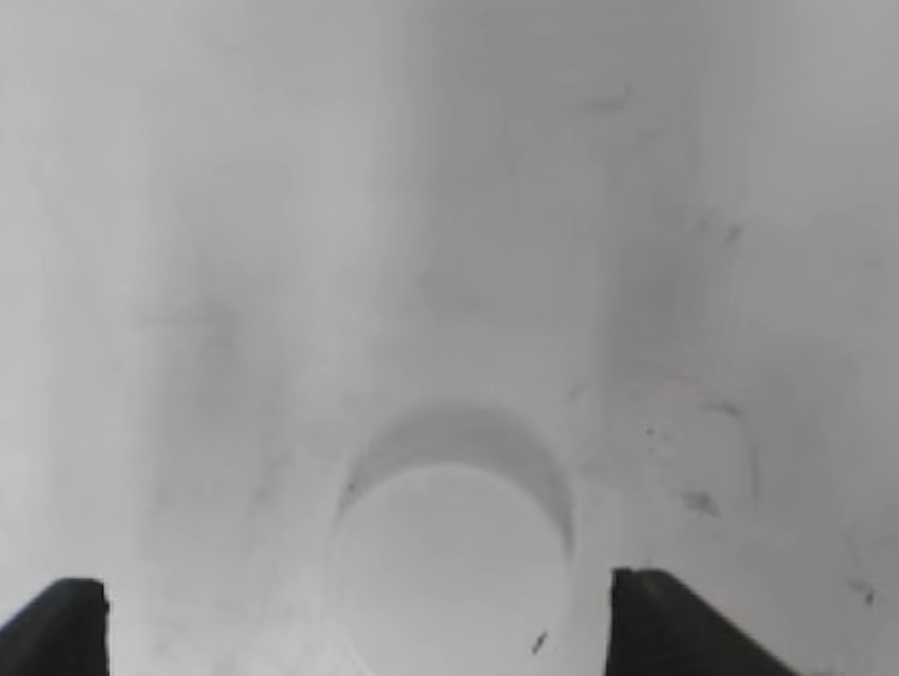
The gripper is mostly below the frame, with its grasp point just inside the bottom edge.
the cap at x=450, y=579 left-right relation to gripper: right
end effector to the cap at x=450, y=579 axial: 0.04m
